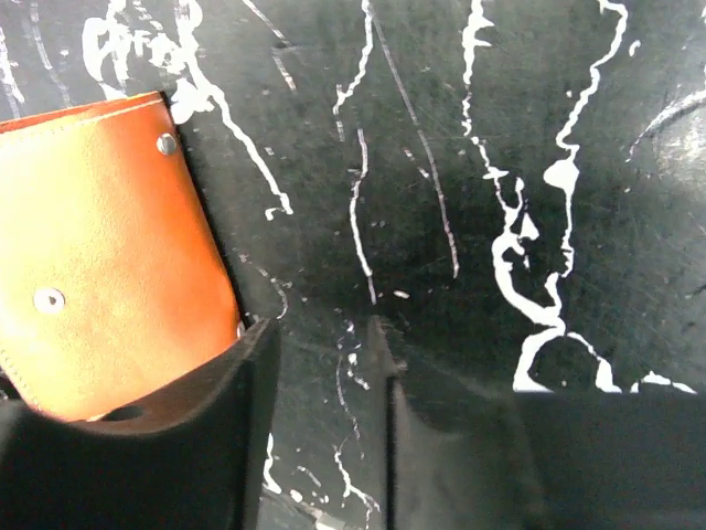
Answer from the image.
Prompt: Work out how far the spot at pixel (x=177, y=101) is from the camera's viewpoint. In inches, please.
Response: Around 6.0 in.

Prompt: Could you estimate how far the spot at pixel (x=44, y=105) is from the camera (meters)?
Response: Around 0.183 m.

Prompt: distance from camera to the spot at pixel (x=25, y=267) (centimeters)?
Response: Around 14.9 cm.

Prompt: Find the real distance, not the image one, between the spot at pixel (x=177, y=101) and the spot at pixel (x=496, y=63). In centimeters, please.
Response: Around 10.0 cm.

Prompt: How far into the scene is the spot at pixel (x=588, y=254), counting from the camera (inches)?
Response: Around 4.5 in.

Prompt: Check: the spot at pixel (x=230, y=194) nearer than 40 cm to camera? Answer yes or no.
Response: Yes.

